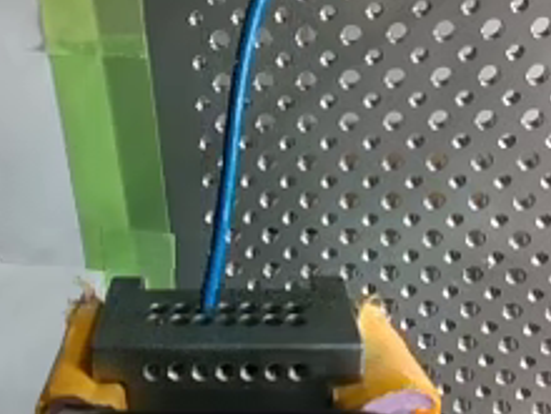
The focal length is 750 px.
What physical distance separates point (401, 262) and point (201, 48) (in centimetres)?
14.6

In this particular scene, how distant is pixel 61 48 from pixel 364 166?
0.158 metres

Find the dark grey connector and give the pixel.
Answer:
(226, 324)

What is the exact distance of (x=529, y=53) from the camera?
34.1 cm

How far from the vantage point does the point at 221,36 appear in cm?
35.3

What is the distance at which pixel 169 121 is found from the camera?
1.216ft

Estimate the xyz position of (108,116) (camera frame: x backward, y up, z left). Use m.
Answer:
(-0.373, 0.045, 0.083)

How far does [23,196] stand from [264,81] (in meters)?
0.145

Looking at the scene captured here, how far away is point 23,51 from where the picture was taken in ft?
1.195

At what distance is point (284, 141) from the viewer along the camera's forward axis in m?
0.372

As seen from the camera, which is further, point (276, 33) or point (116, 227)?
point (116, 227)

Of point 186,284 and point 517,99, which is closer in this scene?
point 517,99

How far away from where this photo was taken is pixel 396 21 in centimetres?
34.1

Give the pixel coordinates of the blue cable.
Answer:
[239,111]

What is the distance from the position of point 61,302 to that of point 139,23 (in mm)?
168

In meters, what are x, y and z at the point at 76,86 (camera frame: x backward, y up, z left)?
(-0.368, 0.059, 0.098)

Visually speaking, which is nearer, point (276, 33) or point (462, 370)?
point (276, 33)

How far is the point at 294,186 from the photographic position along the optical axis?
37.7cm

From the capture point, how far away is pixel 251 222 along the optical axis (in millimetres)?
388
